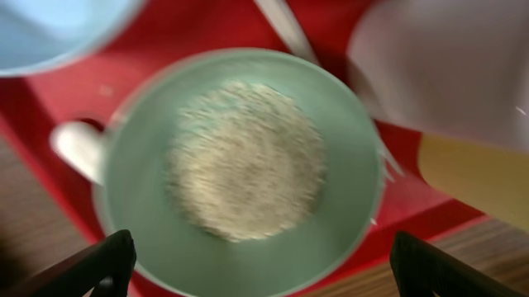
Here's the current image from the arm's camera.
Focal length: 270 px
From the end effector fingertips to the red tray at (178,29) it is 10.4 cm.
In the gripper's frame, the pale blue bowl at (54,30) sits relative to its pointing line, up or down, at 6.8 cm up.
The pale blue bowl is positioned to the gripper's left.
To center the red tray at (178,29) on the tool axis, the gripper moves 4.0 cm left and 6.8 cm up.
